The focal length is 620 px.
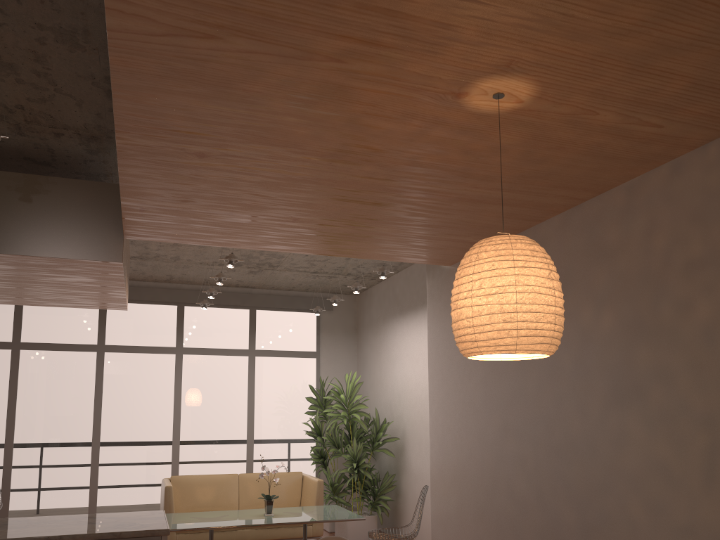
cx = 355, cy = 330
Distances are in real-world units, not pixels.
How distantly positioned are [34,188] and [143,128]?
201 centimetres

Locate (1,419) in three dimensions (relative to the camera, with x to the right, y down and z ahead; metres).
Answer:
(-4.49, 1.13, 7.88)

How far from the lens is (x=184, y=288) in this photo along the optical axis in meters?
8.84

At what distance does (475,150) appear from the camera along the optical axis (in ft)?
9.65

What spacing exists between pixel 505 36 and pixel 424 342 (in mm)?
5387

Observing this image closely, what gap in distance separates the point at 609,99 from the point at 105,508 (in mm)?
7819

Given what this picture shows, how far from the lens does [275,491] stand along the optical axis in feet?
25.0

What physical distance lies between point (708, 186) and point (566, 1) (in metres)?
1.43

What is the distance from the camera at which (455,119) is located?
2.64m

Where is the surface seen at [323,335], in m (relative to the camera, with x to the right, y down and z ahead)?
(-0.49, 0.08, 9.43)

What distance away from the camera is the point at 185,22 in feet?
6.50

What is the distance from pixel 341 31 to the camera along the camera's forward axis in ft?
6.66

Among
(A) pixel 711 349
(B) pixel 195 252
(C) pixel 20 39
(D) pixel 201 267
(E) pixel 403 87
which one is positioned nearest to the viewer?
(E) pixel 403 87

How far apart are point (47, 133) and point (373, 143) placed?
2496 mm

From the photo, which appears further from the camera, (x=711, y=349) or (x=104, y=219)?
(x=104, y=219)

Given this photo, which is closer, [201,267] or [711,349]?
[711,349]

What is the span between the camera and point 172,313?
873 cm

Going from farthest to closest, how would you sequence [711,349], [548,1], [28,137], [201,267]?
[201,267], [28,137], [711,349], [548,1]

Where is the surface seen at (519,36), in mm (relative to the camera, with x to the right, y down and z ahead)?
(545, -974, 2055)

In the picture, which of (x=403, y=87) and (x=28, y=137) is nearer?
(x=403, y=87)

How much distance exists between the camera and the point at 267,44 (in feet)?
6.89

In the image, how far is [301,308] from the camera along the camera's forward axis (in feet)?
30.6

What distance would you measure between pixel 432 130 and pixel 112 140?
2500 mm
